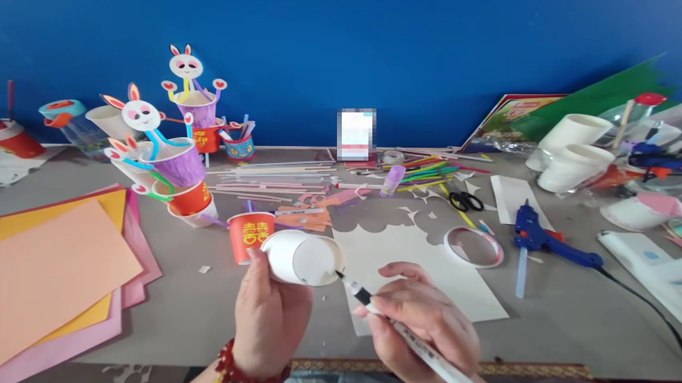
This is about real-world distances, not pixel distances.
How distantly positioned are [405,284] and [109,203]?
550 mm

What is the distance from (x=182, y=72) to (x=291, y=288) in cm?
45.0

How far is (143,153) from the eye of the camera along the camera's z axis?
0.991ft

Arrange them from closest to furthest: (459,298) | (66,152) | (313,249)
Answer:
(313,249) < (459,298) < (66,152)

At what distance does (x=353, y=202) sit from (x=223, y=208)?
0.253m

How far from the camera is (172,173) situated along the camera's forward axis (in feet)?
1.037

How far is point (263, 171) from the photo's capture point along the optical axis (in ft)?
1.795

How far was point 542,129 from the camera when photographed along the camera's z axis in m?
0.595

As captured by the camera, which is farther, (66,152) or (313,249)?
(66,152)

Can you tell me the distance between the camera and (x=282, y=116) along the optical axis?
65.7 centimetres

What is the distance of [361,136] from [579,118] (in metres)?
0.416

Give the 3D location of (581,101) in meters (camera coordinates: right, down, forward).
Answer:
(0.462, -0.232, 0.503)

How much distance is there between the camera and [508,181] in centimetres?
57.4

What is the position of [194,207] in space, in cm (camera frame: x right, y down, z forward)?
(-23.1, 3.4, 39.0)

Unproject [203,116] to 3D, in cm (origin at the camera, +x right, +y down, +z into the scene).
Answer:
(-24.9, -17.7, 40.4)

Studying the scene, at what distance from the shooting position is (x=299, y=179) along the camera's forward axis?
0.542 meters

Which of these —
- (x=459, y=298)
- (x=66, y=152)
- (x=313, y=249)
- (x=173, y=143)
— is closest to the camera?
(x=313, y=249)

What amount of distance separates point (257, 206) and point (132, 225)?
225mm

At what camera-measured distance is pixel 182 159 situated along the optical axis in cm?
30.7

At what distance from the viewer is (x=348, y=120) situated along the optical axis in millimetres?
511

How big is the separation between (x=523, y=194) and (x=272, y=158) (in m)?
0.533
